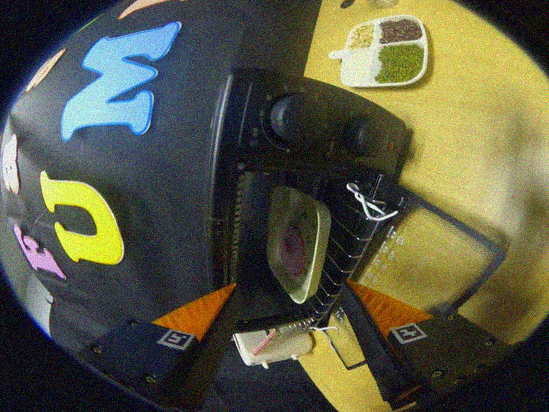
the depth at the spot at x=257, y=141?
120 millimetres.

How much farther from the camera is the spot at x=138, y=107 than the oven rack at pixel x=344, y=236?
105 millimetres.

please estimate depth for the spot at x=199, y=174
425 millimetres.

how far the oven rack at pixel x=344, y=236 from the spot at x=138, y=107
447 millimetres.

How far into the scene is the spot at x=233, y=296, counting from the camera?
127 millimetres.

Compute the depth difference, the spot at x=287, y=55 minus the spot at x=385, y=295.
214 millimetres.

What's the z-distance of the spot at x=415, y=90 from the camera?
141 millimetres.

